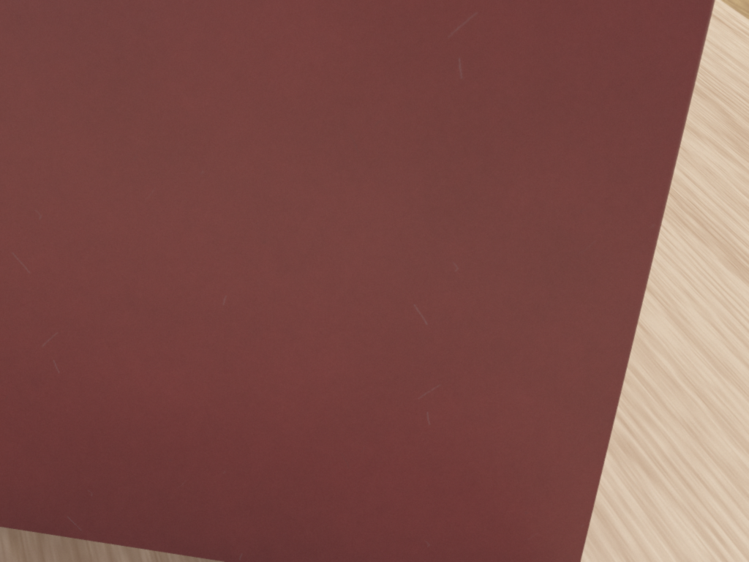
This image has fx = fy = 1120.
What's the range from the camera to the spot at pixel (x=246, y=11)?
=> about 6.1 inches
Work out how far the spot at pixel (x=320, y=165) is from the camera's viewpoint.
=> about 6.7 inches
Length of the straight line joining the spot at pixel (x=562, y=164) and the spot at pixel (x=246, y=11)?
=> about 2.0 inches
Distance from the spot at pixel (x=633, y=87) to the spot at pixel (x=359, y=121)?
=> about 1.5 inches
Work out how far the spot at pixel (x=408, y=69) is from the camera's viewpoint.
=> about 6.2 inches
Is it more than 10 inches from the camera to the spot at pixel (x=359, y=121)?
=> no
